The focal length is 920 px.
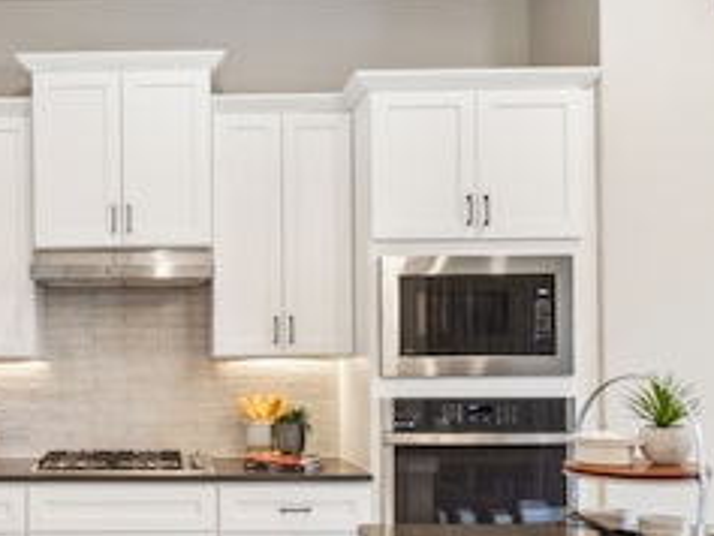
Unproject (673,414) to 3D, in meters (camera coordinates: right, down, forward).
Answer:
(0.61, 0.31, 2.08)

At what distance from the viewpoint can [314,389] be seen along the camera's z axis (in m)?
4.27

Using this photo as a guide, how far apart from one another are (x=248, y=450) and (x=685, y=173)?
2049 millimetres

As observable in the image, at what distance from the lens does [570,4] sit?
4.29 meters

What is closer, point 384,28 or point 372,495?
point 372,495

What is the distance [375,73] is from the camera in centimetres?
377

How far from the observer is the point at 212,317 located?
4.00 meters

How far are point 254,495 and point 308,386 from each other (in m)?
0.80

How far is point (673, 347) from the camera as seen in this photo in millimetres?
3999

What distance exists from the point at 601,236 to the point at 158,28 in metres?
2.11

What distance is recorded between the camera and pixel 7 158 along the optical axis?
12.2 ft

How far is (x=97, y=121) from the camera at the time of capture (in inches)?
146

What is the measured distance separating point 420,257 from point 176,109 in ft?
3.76

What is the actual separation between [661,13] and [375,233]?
1.39 meters

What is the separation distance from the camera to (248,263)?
3902 mm

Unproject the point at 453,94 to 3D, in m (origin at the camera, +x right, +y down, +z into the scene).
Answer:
(0.34, -0.67, 3.89)

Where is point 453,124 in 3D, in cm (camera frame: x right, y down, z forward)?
(34, -55, 388)

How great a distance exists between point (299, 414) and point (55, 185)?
4.66 ft

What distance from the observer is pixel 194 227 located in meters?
3.78
